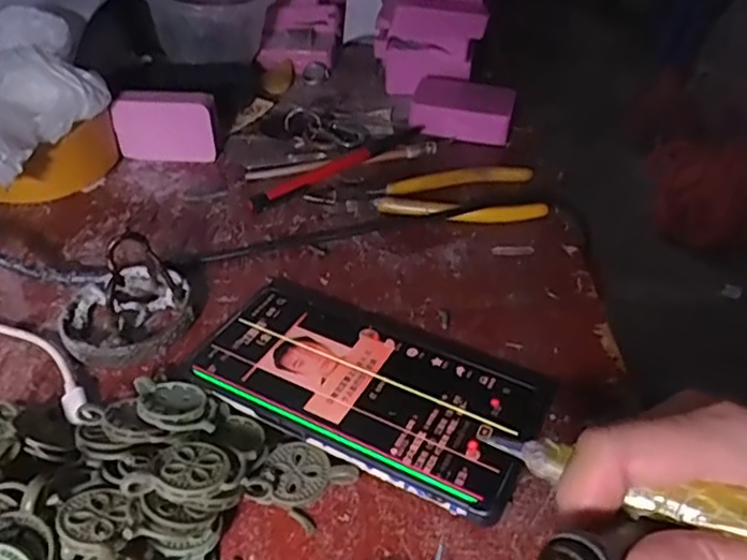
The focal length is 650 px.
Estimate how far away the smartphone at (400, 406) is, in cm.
31.0
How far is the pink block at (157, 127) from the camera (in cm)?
47.3
